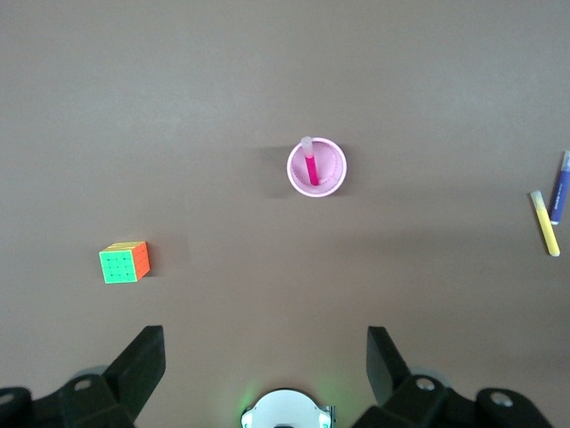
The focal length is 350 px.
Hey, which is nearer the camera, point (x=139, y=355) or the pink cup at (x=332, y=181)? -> Between point (x=139, y=355) and the pink cup at (x=332, y=181), the one that comes first in depth is point (x=139, y=355).
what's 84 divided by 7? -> it's 12
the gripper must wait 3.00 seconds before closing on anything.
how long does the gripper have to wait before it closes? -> 3.00 seconds
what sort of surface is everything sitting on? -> it's all on a plain, smooth greyish surface.
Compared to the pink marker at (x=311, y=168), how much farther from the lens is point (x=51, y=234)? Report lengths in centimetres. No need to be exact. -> Taking the pink marker at (x=311, y=168) as the reference, point (x=51, y=234) is farther away by 10 cm.
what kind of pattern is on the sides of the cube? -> a grid of small squares
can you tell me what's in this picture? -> a pink cup with a pink marker in it, a puzzle cube, and a blue and a yellow marker sit on a plain grey surface, with dark robot parts and a white rounded object along the bottom edge.
